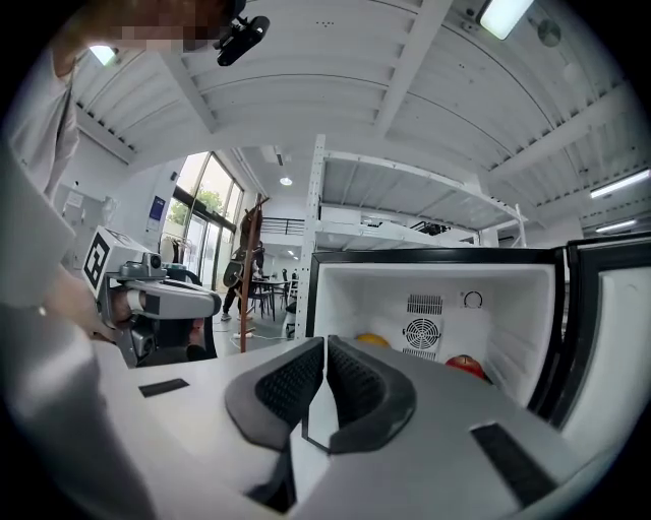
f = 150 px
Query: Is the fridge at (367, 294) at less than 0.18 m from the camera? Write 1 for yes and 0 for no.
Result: 0
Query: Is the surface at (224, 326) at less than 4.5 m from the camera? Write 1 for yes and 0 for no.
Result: 1
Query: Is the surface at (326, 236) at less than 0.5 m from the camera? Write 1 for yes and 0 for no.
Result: 0
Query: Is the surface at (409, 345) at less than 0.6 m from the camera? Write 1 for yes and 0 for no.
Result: 1
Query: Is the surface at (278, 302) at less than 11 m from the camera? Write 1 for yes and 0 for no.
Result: 1
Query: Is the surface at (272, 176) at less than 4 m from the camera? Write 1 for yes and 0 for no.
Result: 0
